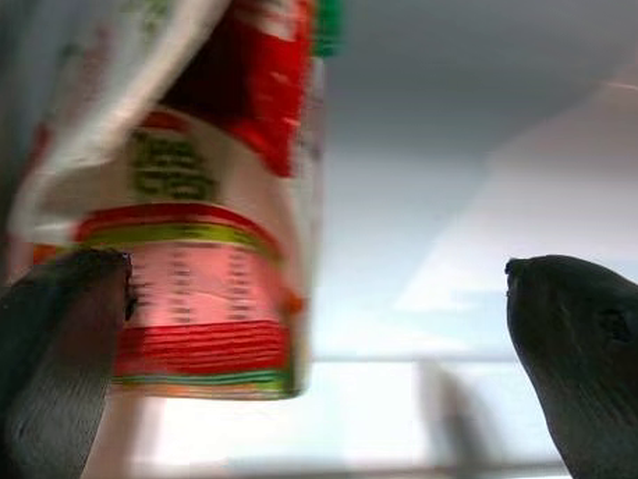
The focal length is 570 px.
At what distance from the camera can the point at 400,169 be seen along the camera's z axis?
0.22m

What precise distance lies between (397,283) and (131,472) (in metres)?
0.09

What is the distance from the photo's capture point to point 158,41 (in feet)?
0.30

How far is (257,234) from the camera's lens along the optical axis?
0.12 metres

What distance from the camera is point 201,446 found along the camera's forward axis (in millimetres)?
126

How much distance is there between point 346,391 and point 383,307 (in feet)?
0.11

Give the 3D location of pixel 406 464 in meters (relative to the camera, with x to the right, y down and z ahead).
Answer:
(0.021, 0.054, 0.139)

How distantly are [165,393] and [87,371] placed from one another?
0.06 m

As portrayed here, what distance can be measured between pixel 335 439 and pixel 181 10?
0.10 meters

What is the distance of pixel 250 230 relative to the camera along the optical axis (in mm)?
122

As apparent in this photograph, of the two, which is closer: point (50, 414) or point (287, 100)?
point (50, 414)

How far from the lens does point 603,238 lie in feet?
0.73

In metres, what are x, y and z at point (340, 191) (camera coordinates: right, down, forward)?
(0.007, -0.017, 0.198)

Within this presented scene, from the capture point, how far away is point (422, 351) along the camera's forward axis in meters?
0.16

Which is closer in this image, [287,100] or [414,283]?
[287,100]

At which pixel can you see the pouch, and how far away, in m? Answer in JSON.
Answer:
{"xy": [211, 152], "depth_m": 0.115}

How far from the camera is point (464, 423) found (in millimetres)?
150

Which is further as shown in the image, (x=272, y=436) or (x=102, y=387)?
(x=272, y=436)
